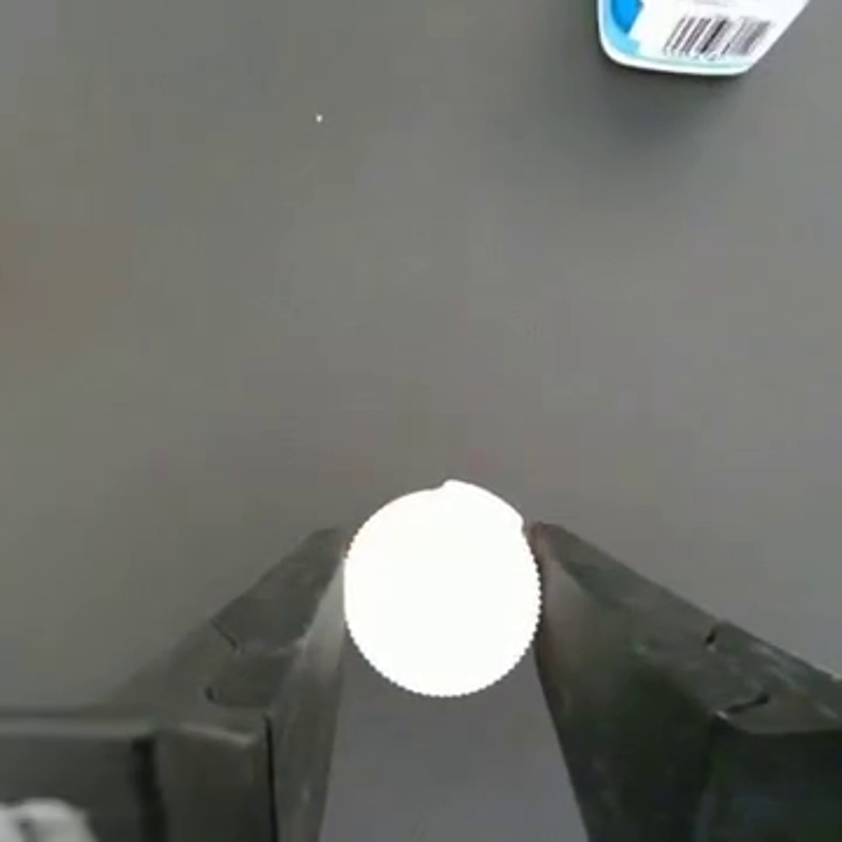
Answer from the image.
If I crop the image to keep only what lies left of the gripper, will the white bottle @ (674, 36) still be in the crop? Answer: no
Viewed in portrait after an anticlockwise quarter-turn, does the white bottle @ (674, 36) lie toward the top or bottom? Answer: top
